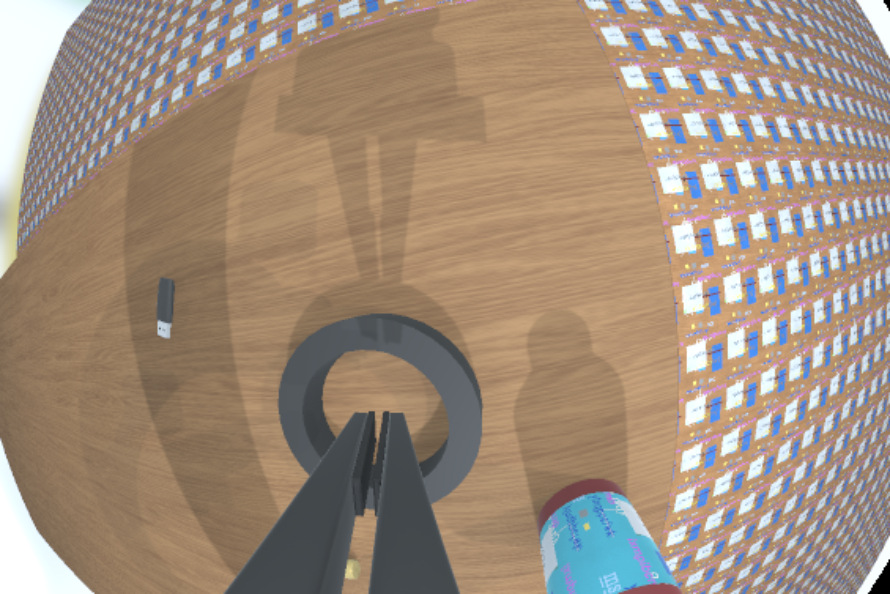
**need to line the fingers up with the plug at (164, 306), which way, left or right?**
left

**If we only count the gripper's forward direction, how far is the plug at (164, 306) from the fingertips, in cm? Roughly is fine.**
10 cm

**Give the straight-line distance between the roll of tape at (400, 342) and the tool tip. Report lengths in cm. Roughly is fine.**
5 cm

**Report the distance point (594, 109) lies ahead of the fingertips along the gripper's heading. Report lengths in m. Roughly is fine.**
0.05 m

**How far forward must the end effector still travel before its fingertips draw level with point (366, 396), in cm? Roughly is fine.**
7 cm

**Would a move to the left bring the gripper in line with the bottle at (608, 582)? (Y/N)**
N

